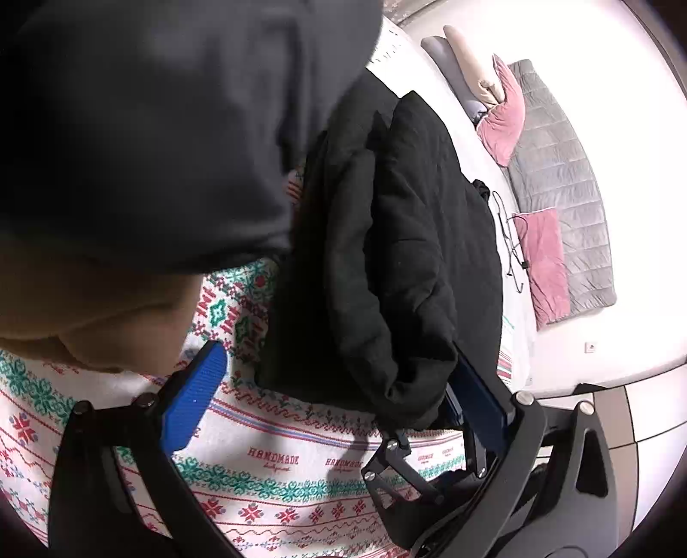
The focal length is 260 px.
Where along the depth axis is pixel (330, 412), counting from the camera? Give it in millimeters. Its depth is about 159 millimeters.
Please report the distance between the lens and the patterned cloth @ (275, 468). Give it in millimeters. I'd say 119 millimeters.
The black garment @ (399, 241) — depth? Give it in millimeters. 122 millimeters.
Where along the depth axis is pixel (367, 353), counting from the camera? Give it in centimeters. 9.5 centimeters.
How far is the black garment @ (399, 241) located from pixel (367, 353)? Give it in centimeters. About 5.6 centimeters, straight-line.
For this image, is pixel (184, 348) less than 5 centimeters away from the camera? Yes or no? no
